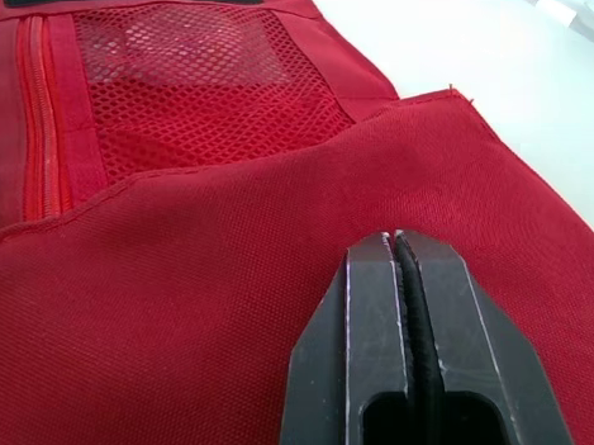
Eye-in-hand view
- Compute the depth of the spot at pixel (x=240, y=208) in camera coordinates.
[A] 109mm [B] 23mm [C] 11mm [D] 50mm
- [A]
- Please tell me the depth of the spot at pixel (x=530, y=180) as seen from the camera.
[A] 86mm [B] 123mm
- [B]
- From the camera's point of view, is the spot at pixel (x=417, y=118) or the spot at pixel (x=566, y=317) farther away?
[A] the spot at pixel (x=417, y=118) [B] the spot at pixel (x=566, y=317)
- [A]
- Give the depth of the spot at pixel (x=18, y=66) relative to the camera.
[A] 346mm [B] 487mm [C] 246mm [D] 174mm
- [D]
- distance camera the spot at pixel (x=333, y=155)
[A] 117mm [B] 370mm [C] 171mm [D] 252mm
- [A]
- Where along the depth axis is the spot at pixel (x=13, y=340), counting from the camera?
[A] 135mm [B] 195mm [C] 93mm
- [C]
